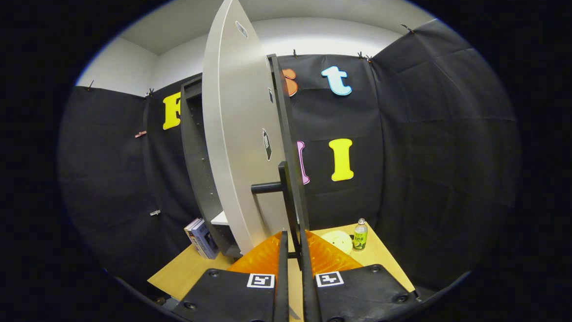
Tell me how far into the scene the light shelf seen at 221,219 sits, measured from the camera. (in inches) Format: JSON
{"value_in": 21.2}
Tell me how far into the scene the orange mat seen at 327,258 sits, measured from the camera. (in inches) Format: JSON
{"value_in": 3.1}
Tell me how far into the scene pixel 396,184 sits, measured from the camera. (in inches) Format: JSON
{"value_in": 36.3}
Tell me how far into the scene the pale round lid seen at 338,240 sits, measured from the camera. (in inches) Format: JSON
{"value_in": 21.9}
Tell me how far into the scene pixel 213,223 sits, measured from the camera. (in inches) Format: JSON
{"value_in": 20.2}
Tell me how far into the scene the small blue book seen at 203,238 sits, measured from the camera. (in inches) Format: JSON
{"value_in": 24.1}
